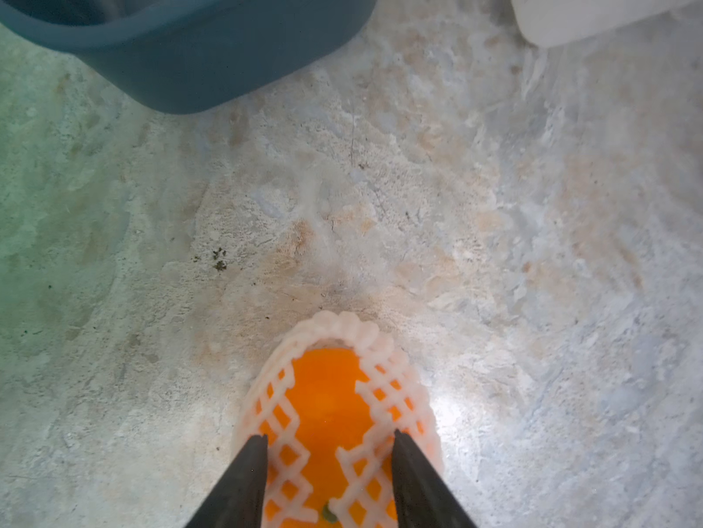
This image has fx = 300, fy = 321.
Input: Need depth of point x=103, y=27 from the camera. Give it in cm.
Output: It's about 8.7 cm away.
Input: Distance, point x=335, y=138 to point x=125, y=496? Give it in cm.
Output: Just about 20.2 cm.
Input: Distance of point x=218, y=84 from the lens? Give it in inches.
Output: It's roughly 4.9 in from the lens.
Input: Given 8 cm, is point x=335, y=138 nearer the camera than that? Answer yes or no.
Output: No
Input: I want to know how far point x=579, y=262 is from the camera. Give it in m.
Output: Roughly 0.151 m from the viewpoint.
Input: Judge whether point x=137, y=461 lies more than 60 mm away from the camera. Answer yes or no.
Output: Yes
